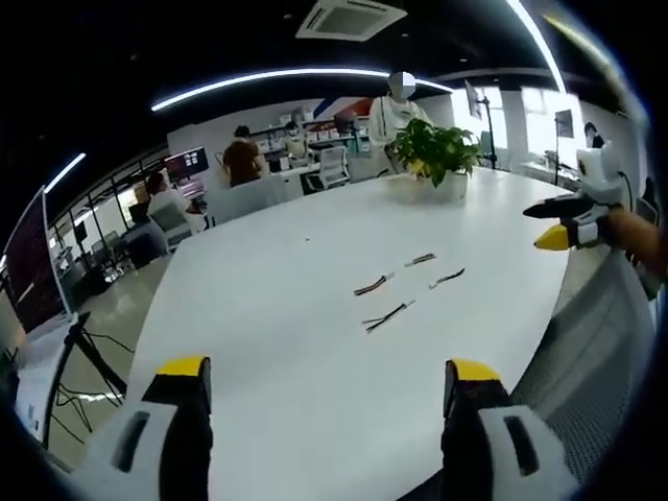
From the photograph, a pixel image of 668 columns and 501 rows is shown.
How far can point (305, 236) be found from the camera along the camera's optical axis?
665 mm

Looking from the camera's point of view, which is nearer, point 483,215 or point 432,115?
point 483,215

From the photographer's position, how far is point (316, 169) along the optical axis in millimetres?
3001

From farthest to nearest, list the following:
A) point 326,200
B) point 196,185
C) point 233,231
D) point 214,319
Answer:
point 196,185 → point 326,200 → point 233,231 → point 214,319

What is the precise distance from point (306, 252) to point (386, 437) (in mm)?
471

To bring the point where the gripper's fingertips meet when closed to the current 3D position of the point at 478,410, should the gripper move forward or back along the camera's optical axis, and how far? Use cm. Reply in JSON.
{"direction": "back", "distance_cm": 7.0}

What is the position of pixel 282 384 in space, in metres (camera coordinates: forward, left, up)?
(0.247, 0.062, -0.160)

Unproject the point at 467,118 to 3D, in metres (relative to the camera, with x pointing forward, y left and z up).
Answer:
(4.052, -3.590, 3.740)

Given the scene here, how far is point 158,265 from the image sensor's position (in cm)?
300.9

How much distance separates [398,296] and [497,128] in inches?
216.96

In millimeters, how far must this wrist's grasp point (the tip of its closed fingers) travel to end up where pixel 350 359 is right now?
167

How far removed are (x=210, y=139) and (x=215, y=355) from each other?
5.717 m

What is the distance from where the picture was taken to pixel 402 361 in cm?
24.8

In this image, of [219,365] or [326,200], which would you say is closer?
[219,365]

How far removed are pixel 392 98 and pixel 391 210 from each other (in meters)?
1.259

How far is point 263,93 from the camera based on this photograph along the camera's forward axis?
399.5cm

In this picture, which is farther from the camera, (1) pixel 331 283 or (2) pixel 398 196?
(2) pixel 398 196

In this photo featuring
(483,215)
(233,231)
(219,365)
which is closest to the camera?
(219,365)

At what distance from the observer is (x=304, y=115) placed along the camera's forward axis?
4943 millimetres

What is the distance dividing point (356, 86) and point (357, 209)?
5.893 meters

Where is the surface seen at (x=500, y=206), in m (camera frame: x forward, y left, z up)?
(0.649, -0.661, 0.212)

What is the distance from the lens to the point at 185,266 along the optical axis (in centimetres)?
65.4

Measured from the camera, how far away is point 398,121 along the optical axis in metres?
1.381

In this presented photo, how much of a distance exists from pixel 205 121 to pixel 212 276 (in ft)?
18.529

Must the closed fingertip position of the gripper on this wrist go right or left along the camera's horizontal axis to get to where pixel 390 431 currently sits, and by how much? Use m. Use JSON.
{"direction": "right", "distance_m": 0.065}

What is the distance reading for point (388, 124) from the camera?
1.397m

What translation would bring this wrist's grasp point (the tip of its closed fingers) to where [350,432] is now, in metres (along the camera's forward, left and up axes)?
(0.055, -0.023, -0.130)
